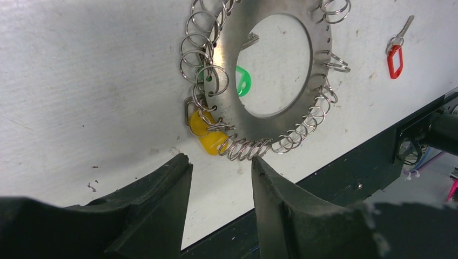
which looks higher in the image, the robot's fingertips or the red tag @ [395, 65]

In the image, the red tag @ [395, 65] appears higher than the robot's fingertips.

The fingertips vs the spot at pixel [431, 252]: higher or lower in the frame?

In the frame, the fingertips appear higher than the spot at pixel [431, 252].

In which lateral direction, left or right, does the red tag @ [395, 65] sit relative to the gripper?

Confirmed: right.

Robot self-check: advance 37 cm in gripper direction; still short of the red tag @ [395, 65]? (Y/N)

N.

